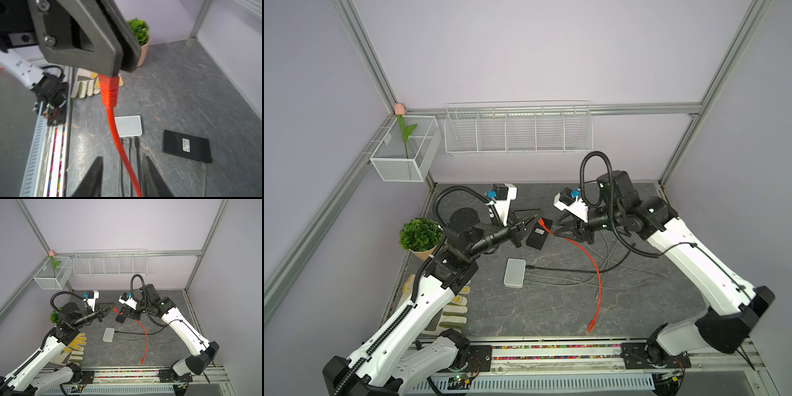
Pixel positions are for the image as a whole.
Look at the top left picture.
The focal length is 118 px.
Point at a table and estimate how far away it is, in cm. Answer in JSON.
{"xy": [188, 85], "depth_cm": 52.4}
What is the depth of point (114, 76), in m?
0.062
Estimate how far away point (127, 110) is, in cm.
48.2
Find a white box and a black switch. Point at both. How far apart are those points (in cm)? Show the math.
White box: at (128, 126), depth ≈ 42.6 cm
Black switch: at (186, 145), depth ≈ 38.0 cm
Difference across the image ≈ 19.0 cm
Depth difference = 42.6 − 38.0 = 4.6 cm
Straight-line distance = √(difference across the image² + depth difference²) = √(19.0² + 4.6²) = 19.5 cm
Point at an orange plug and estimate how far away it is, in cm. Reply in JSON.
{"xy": [109, 89], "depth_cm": 7.6}
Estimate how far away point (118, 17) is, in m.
0.066
